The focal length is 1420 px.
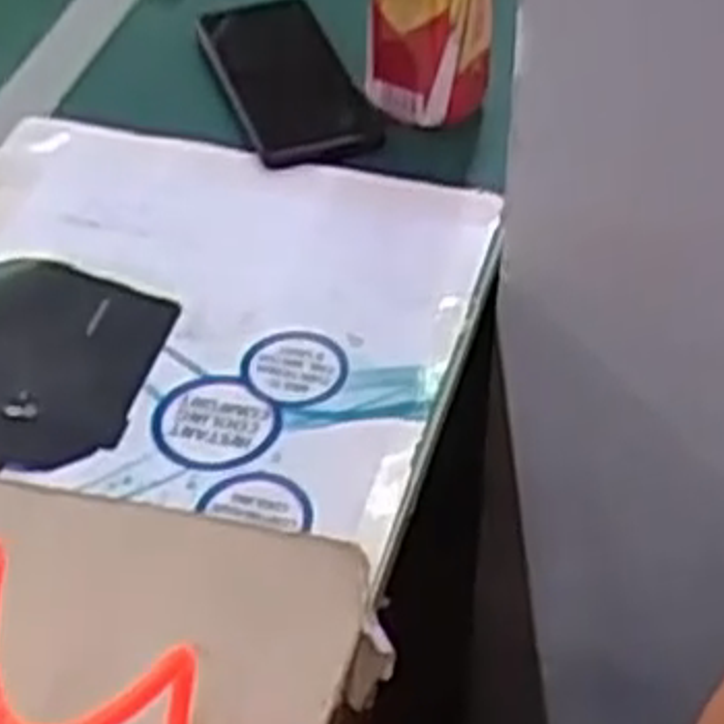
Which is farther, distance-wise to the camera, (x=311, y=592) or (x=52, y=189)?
(x=52, y=189)

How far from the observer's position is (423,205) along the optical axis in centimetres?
83.9

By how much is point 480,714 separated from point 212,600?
376 millimetres

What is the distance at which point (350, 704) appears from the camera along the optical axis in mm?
605

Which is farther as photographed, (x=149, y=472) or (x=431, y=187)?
(x=431, y=187)

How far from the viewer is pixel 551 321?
791mm

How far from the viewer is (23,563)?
2.061 feet

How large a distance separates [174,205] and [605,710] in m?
0.455

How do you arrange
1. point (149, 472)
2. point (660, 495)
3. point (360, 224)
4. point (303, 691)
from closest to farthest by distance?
point (303, 691) < point (149, 472) < point (360, 224) < point (660, 495)

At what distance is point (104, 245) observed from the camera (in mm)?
807

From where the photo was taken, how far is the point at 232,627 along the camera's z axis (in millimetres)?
625

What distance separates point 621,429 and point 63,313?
0.335 meters

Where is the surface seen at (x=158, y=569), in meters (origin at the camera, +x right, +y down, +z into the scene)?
(-0.092, 0.094, 0.635)

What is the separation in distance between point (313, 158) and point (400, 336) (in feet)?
0.517

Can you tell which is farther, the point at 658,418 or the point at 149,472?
the point at 658,418

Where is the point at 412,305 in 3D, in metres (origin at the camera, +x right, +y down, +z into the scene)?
(0.027, -0.030, 0.770)

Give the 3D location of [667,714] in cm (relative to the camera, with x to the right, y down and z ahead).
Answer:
(21.6, 24.9, 98.4)

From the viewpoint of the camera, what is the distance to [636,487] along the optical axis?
88.8 cm

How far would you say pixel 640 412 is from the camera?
85.6cm

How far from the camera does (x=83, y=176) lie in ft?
2.784

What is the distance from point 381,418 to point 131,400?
0.129 metres

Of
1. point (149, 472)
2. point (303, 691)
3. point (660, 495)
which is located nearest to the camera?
point (303, 691)

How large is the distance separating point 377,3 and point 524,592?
0.375 m
